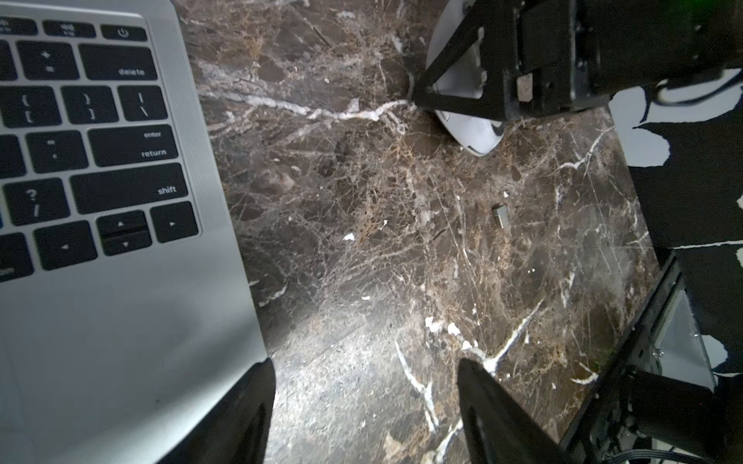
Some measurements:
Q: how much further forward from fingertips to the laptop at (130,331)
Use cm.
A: 2.0
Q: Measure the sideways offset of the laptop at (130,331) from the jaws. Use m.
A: left: 0.104
